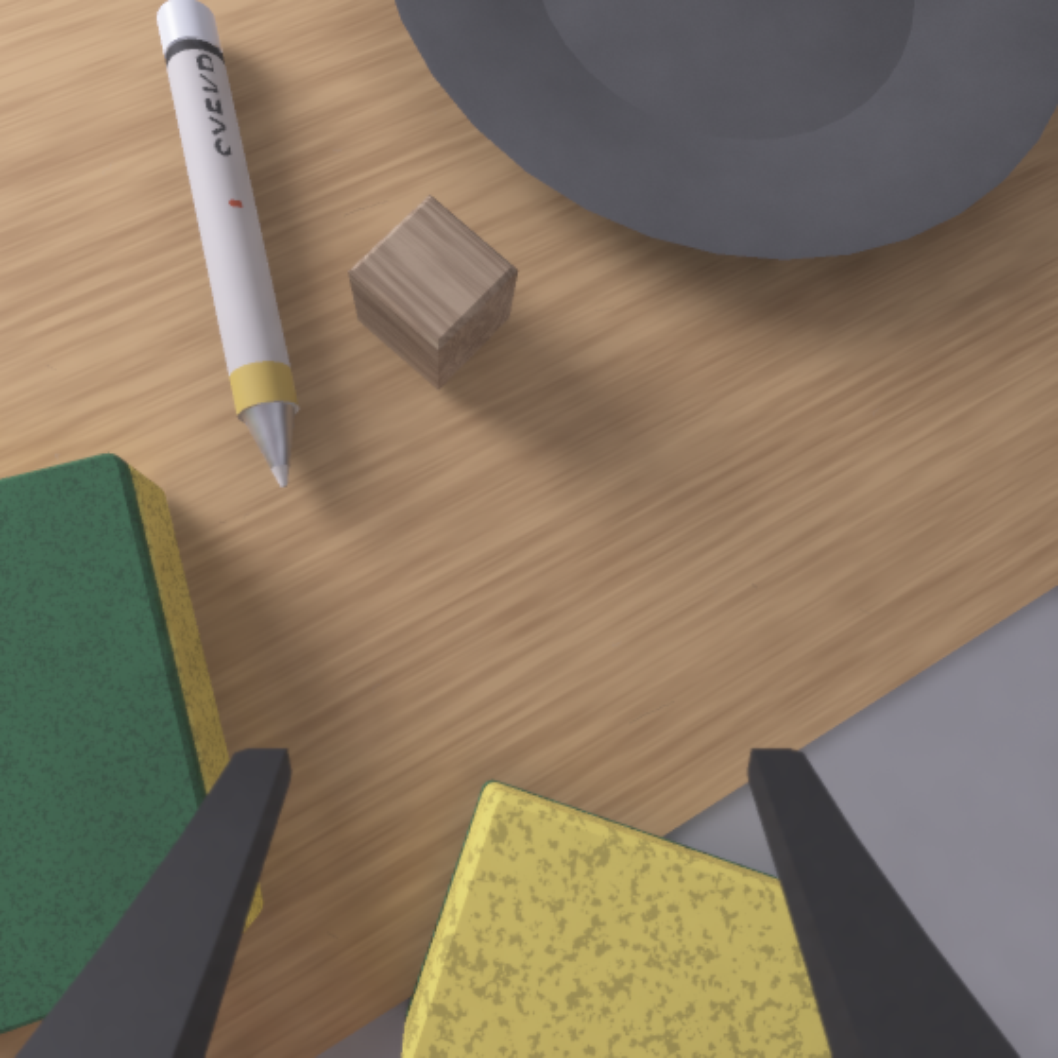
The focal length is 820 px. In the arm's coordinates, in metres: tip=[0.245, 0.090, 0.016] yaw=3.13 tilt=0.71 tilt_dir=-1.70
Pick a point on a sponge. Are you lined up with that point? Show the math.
Sponge: pixel (605, 947)
Where the gripper would land, going straight down: (484, 731)
Gap right in the picture ≈ 0.026 m
Gap up in the picture ≈ -0.044 m
Picture right, in the arm's axes = (cos(yaw), sin(yaw)) = (cos(3.13), sin(3.13)) = (-1.000, 0.012)
Picture up, in the arm's axes = (-sin(yaw), cos(yaw)) = (-0.012, -1.000)
Move = gap right · picture right + gap up · picture up = 0.026 · (-1.000, 0.012) + (-0.044) · (-0.012, -1.000) = (-0.025, 0.044) m
Goal = tip + move = (0.245, 0.090) + (-0.025, 0.044) = (0.220, 0.134) m
Distance to move = √((-0.025)² + 0.044²) = 0.051 m
Lined up (within 0.02 m)? 0.051 ≥ 0.02, so no
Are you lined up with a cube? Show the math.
Cube: pixel (433, 291)
Where the gripper would land, going straight down: (484, 731)
Gap right in the picture ≈ -0.014 m
Gap up in the picture ≈ 0.105 m
Picture right, in the arm's axes = (cos(yaw), sin(yaw)) = (cos(3.13), sin(3.13)) = (-1.000, 0.012)
Picture up, in the arm's axes = (-sin(yaw), cos(yaw)) = (-0.012, -1.000)
Move = gap right · picture right + gap up · picture up = -0.014 · (-1.000, 0.012) + 0.105 · (-0.012, -1.000) = (0.013, -0.105) m
Goal = tip + move = (0.245, 0.090) + (0.013, -0.105) = (0.258, -0.015) m
Distance to move = √(0.013² + (-0.105)²) = 0.106 m
Lined up (within 0.02 m)? 0.106 ≥ 0.02, so no
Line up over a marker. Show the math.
Marker: pixel (229, 231)
Where the gripper would land, going straight down: (484, 731)
Gap right in the picture ≈ -0.067 m
Gap up in the picture ≈ 0.126 m
Picture right, in the arm's axes = (cos(yaw), sin(yaw)) = (cos(3.13), sin(3.13)) = (-1.000, 0.012)
Picture up, in the arm's axes = (-sin(yaw), cos(yaw)) = (-0.012, -1.000)
Move = gap right · picture right + gap up · picture up = -0.067 · (-1.000, 0.012) + 0.126 · (-0.012, -1.000) = (0.065, -0.127) m
Goal = tip + move = (0.245, 0.090) + (0.065, -0.127) = (0.310, -0.037) m
Distance to move = √(0.065² + (-0.127)²) = 0.143 m
Lined up before the move (within 0.02 m)? 0.143 ≥ 0.02, so no
